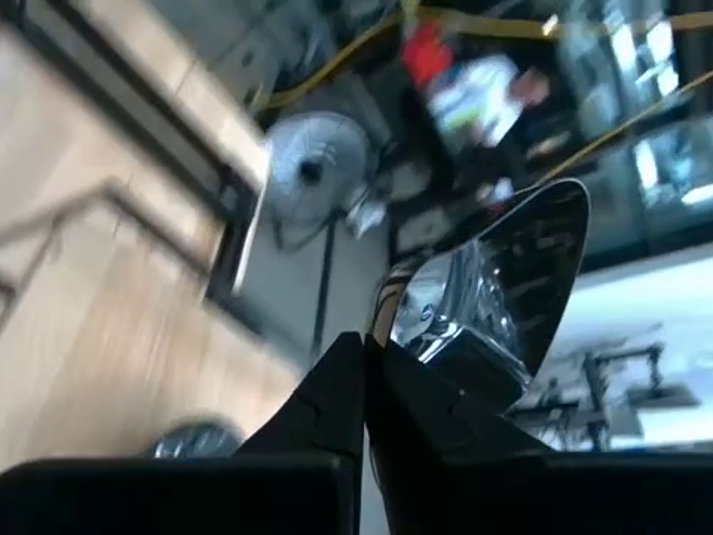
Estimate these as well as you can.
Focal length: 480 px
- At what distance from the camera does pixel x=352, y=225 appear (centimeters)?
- 280.2 cm from the camera.
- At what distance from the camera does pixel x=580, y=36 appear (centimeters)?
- 323.0 cm from the camera.
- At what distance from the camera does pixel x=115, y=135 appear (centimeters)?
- 44.0 cm from the camera.
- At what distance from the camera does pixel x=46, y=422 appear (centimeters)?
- 18.3 cm from the camera.
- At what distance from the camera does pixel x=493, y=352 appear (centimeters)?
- 13.3 cm from the camera.
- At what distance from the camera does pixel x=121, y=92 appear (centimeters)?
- 44.9 cm from the camera.
